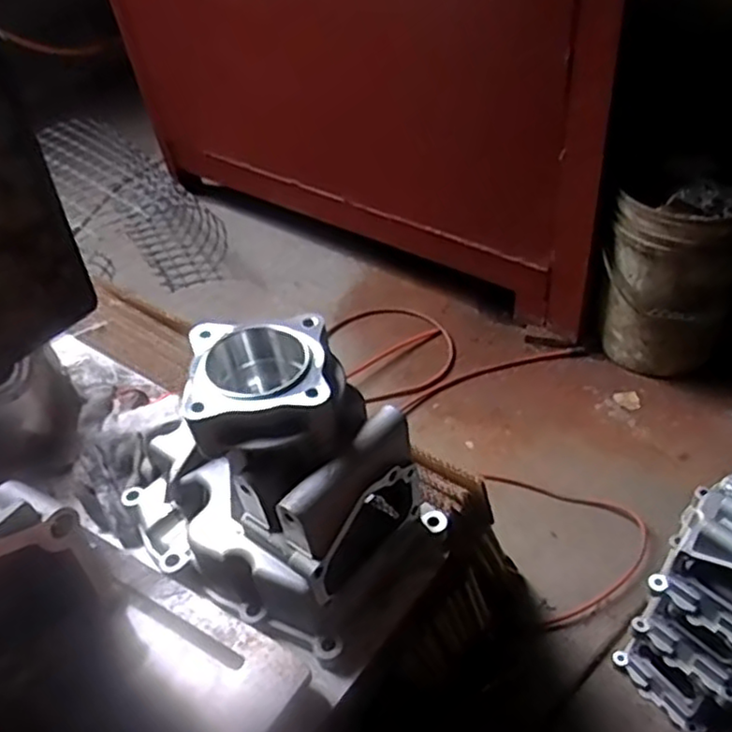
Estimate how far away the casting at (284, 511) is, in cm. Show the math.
Edges: (196, 324), (443, 536)
True size ≈ 23.9 cm
Apparent size = √((443 − 196)² + (536 − 324)²) = 326 px
Focal length ≈ 680 px
Depth = focal length × true size ÷ apparent size = 680 × 23.9 ÷ 326 = 49.9 cm
